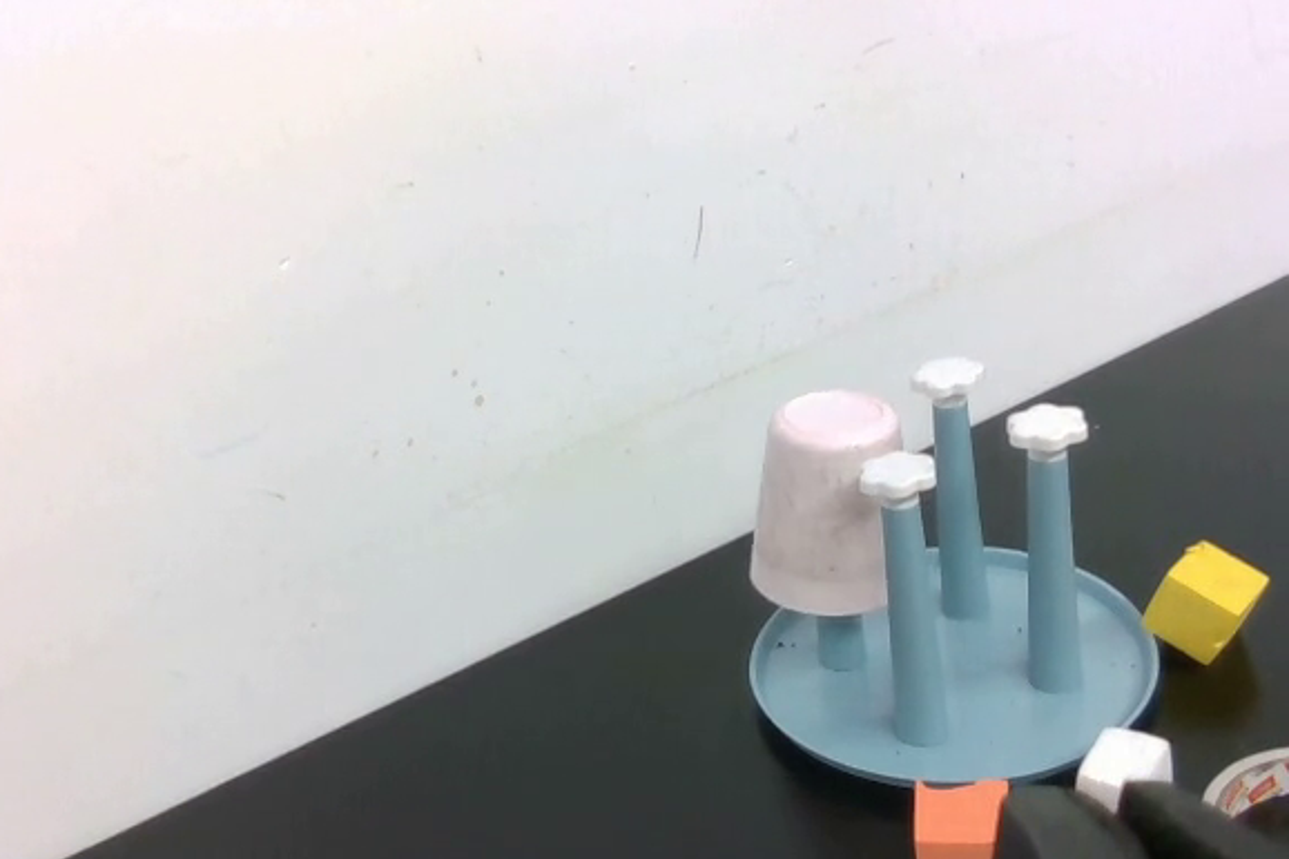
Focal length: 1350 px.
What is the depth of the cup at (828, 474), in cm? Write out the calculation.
Real span ≈ 10.9 cm
Endpoints: (815, 615), (837, 390)
Apparent span = √((837 − 815)² + (615 − 390)²) = 226 px
Distance = focal length × real span / apparent span = 1350 × 10.9 / 226 = 65.1 cm
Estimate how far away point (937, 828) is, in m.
0.551
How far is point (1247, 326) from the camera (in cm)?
100.5
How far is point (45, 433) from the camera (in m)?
0.604
